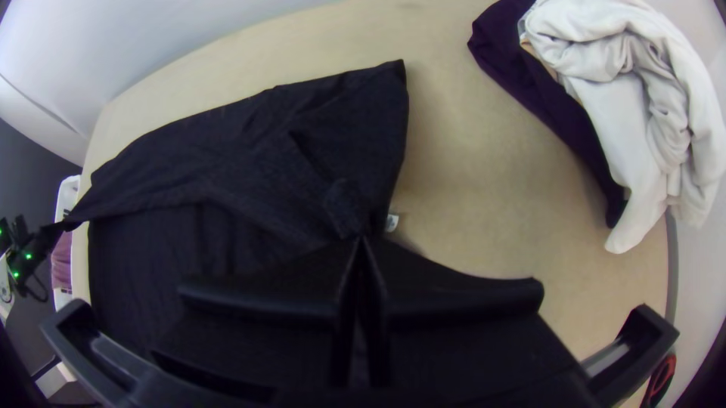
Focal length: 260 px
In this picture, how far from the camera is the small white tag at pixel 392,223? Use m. approximately 0.221 meters
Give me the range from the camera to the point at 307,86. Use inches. approximately 10.6 inches
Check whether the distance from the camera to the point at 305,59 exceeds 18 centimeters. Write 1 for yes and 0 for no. 1
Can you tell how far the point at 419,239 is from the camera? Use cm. approximately 21.3 centimeters
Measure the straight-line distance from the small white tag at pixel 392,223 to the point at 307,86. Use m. approximately 0.171 meters
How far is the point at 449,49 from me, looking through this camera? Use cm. approximately 27.2 centimeters
